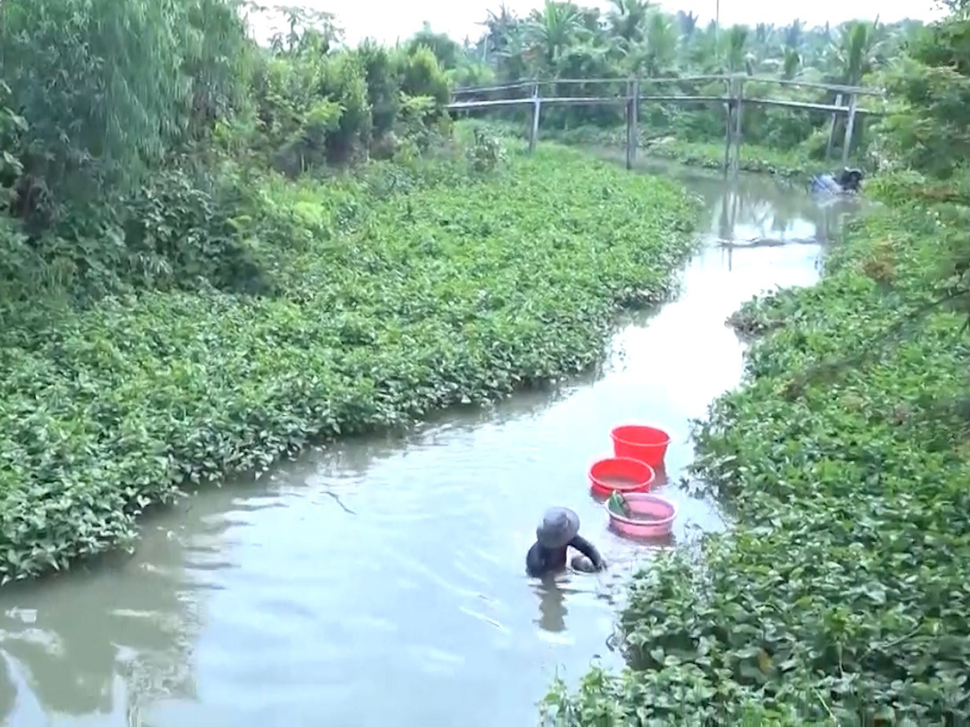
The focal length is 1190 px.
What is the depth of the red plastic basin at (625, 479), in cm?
693.8
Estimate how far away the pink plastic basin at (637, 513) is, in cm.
642.6
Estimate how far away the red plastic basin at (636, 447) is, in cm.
721.9
